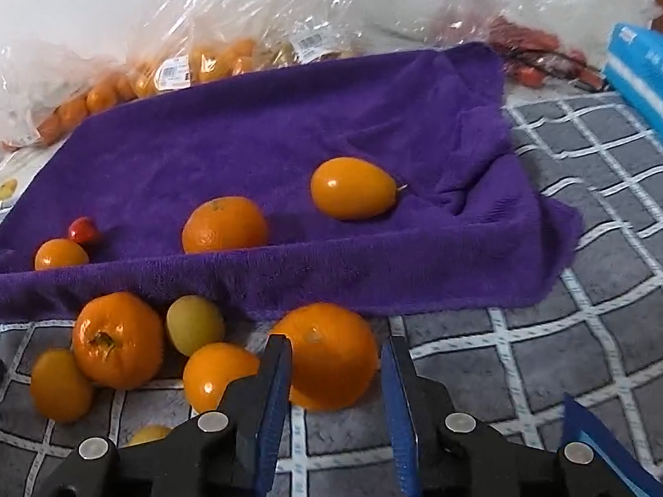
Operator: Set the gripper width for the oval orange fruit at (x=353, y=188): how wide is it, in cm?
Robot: 3 centimeters
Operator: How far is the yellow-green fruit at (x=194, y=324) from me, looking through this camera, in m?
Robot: 0.15 meters
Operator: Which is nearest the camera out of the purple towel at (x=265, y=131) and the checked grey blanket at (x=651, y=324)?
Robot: the checked grey blanket
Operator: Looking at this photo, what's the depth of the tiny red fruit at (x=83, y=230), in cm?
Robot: 21 centimeters
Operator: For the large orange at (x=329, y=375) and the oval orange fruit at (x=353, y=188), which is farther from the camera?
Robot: the oval orange fruit
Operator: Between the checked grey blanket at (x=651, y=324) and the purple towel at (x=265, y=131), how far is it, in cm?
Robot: 27 centimeters
